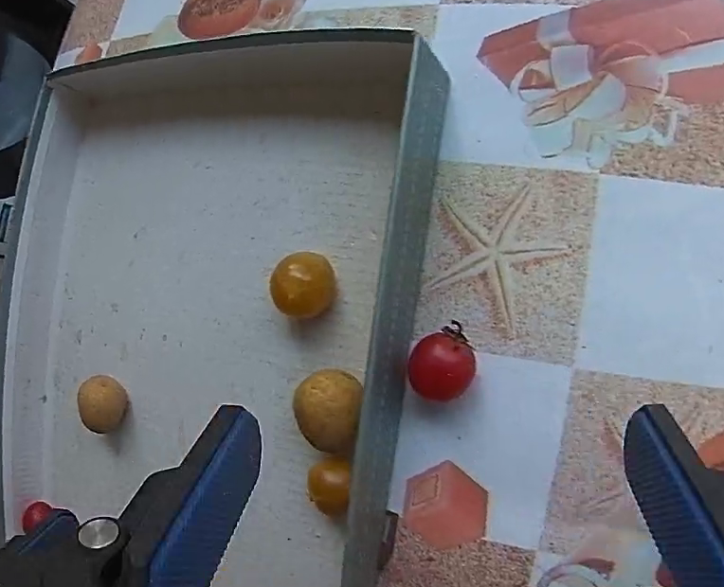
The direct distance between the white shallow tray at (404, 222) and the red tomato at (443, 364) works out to 0.045 m.
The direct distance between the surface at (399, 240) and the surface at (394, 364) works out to 0.040 m.
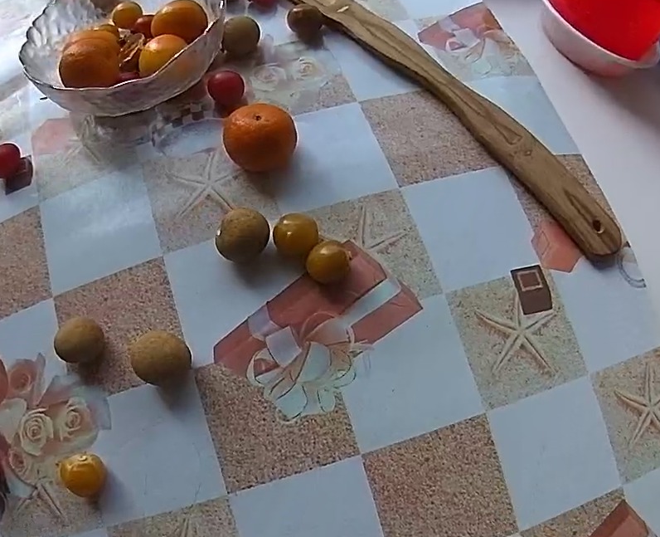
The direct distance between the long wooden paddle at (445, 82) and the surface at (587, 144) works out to 0.855 m.
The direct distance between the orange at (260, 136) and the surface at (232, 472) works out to 0.167 m.
